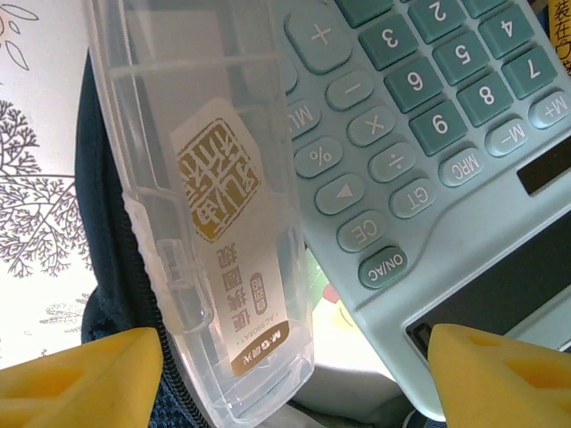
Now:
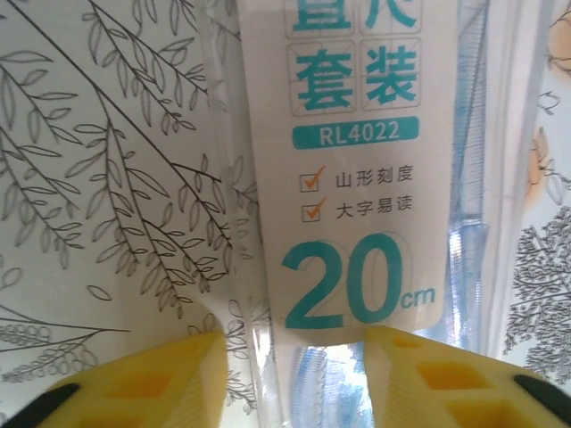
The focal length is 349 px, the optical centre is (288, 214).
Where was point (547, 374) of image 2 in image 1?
[26, 263]
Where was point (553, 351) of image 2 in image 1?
[19, 238]
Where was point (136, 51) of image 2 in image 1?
out of view
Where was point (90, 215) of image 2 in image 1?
out of view
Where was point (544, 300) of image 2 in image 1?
out of view
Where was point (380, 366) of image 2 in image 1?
on the gripper
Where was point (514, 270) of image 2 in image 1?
out of view
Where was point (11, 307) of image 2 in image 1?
out of view
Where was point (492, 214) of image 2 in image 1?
out of view
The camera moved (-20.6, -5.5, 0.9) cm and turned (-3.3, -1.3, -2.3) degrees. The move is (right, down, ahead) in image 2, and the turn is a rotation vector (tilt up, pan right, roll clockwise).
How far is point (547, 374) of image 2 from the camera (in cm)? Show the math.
Same point in image 1: (26, 263)
Lens distortion: small
Without the rotation = (26, 263) rotated by (3.3, 1.3, 2.3) degrees = (38, 232)
Shift in x = 38 - 547 = -509 px
Pixels from centre = 38 - 288 = -250 px
Depth = (focal length · move right - pixels from centre · move ahead) / shift = (349 · (-20.6) - (-250) · 0.9) / (-509) = (-7189.4 - (-225)) / (-509) = -6964.4 / (-509) = 13.7 cm
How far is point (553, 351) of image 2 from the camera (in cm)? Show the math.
Same point in image 1: (19, 238)
Lens distortion: small
Without the rotation = (19, 238) rotated by (3.3, 1.3, 2.3) degrees = (31, 207)
Shift in x = 31 - 553 = -522 px
Pixels from centre = 31 - 288 = -257 px
Depth = (focal length · move right - pixels from centre · move ahead) / shift = (349 · (-20.6) - (-257) · 0.9) / (-522) = (-7189.4 - (-231.3)) / (-522) = -6958.1 / (-522) = 13.3 cm
